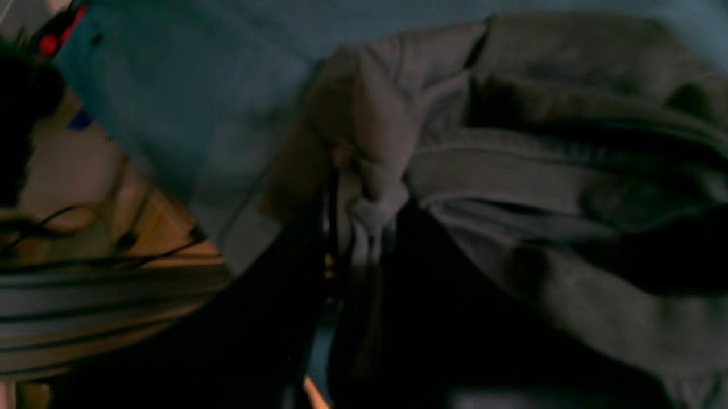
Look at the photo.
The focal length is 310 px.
Please report the distance between the lens and point (95, 96).
1: 0.228 meters
2: 0.338 meters
2: 0.338 meters
what depth is point (167, 62) at
1: 0.667 meters
2: 0.309 meters
2: 0.309 meters
Point (143, 109) — depth?
1: 0.166 meters
2: 0.310 meters
2: 0.310 meters
Point (85, 78) vs point (215, 212): is the first one nearer the camera?
1: No
2: Yes
1: No
Please report the distance between the lens and point (181, 131).
1: 0.154 meters
2: 0.292 meters
2: 0.292 meters
